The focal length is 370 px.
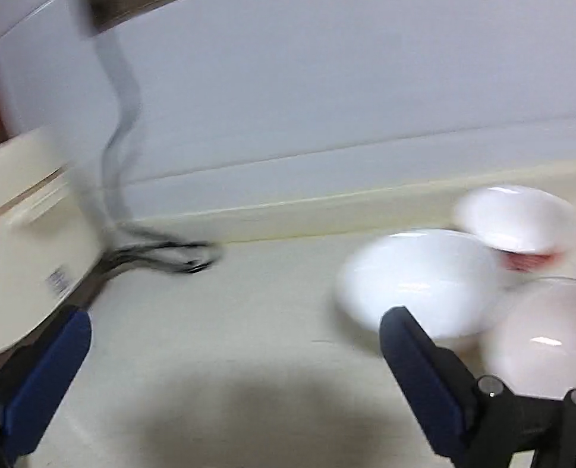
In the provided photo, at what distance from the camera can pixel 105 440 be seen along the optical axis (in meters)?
0.218

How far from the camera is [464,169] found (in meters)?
0.366

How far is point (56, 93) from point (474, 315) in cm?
54.3

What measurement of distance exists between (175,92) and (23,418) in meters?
0.391

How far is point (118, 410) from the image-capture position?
24.5 cm

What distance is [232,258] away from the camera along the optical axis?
42.2cm

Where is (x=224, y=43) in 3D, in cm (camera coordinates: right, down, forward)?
(-6.3, -20.2, 34.5)

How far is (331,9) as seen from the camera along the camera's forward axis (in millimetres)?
309

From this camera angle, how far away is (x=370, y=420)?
208 mm

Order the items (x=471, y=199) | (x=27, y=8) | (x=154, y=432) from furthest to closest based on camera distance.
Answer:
(x=27, y=8), (x=471, y=199), (x=154, y=432)

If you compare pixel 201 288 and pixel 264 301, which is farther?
pixel 201 288

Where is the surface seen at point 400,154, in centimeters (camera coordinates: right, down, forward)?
(12.3, -8.3, 37.3)

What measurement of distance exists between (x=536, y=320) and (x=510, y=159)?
20.8 cm

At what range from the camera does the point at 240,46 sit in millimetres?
344

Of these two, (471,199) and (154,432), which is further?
(471,199)

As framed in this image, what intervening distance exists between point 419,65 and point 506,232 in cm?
18.2

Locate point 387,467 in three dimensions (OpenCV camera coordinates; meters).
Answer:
(0.062, 0.135, 0.175)

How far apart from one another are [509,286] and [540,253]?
0.157ft

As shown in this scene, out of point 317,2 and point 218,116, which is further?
point 218,116

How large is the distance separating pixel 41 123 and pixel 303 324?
467mm

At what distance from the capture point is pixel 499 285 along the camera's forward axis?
0.211m

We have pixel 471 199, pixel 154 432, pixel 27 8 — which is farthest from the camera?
pixel 27 8

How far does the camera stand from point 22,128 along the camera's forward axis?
445mm
